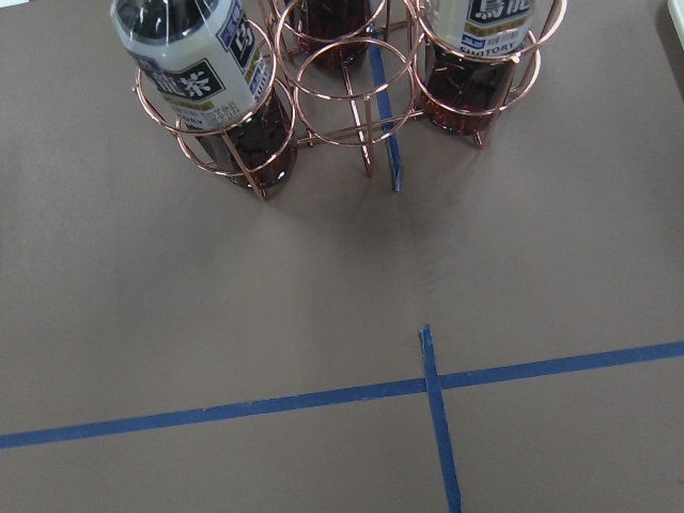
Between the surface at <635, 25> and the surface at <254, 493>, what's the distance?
~18.3 inches

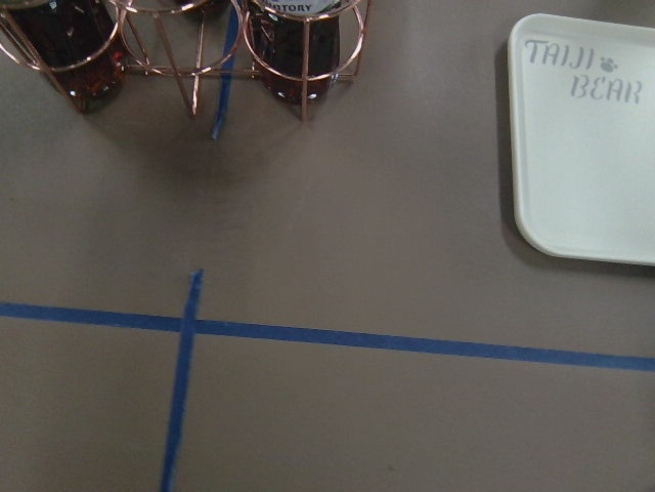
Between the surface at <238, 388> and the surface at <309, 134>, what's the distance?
~8.0 inches

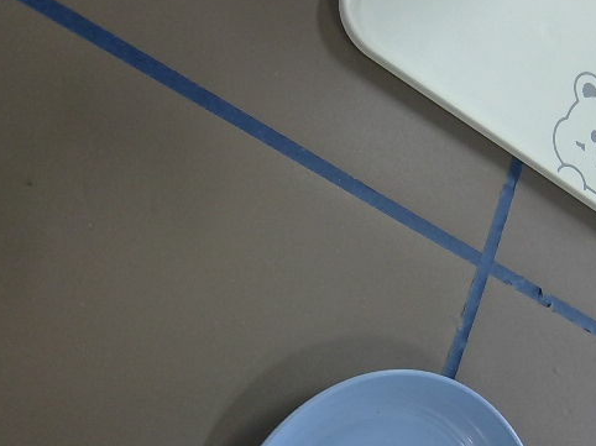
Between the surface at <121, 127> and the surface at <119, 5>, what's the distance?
~2.6 inches

